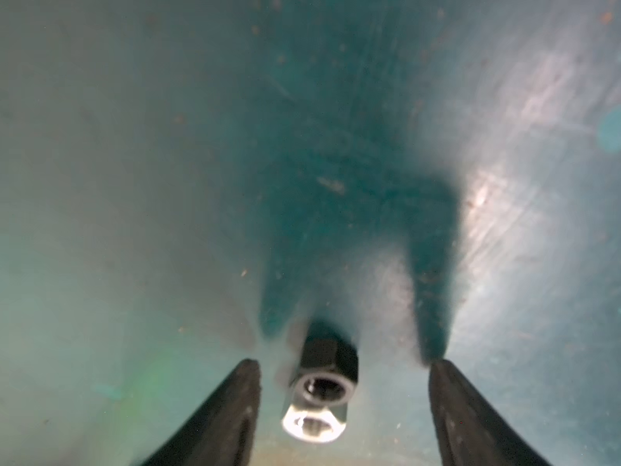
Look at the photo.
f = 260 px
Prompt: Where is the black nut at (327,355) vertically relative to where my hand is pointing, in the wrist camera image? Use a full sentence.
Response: From the hand camera's perspective, the black nut at (327,355) is offset from the gripper centerline by 1.2 centimeters up.

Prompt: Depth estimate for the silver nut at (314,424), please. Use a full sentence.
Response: Measured from the camera, the silver nut at (314,424) is 10.3 centimeters away.

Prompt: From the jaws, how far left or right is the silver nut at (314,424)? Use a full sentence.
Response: Lining my fingers up with the silver nut at (314,424) takes a sideways move of 0.9 centimeters left.

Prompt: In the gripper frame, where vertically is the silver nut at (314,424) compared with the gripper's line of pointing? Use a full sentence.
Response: Seen from the wrist camera, the silver nut at (314,424) sits off the gripper axis vertically, at 2.2 centimeters down.

